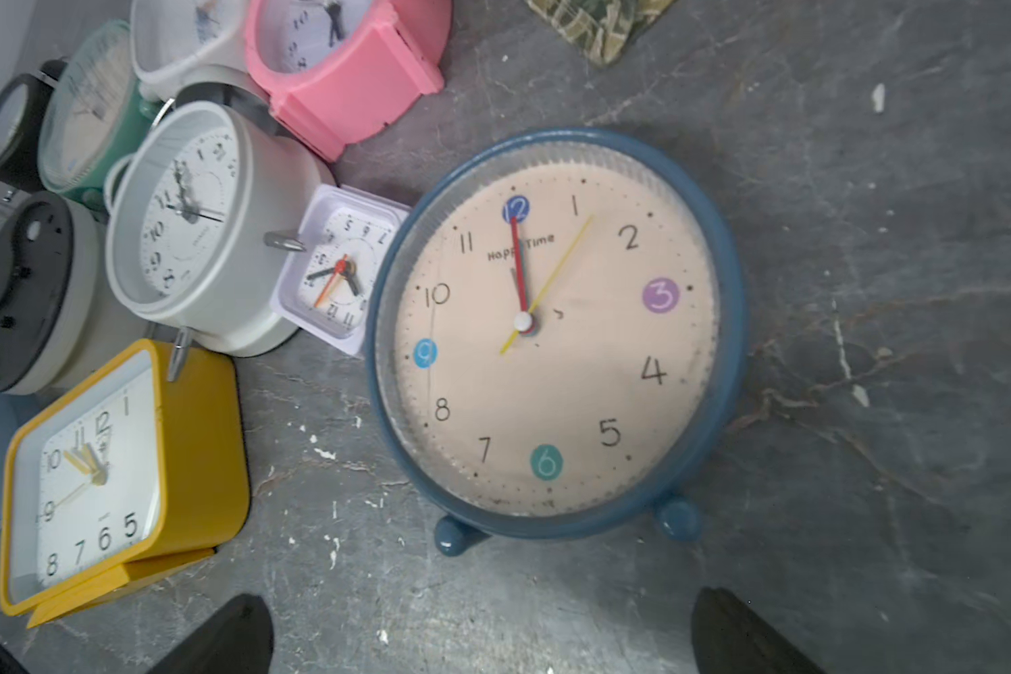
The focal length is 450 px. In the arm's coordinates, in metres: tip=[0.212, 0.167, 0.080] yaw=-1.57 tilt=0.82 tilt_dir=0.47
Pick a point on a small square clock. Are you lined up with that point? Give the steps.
Small square clock: at (338, 267)
Going straight down, the gripper lands at: (571, 563)
Gap right in the image ≈ -0.088 m
Gap up in the image ≈ 0.106 m
Image right, in the arm's axes = (cos(yaw), sin(yaw)) = (cos(-1.57), sin(-1.57)) = (0.001, -1.000)
Image up, in the arm's axes = (-sin(yaw), cos(yaw)) = (1.000, 0.001)
Move = gap right * image right + gap up * image up = -0.088 * (0.001, -1.000) + 0.106 * (1.000, 0.001) = (0.106, 0.088) m
Target = tip + move = (0.212, 0.167) + (0.106, 0.088) = (0.318, 0.255) m
Length of the move = sqrt(0.106^2 + 0.088^2) = 0.138 m
Lined up (within 0.02 m)? 0.138 >= 0.02, so no
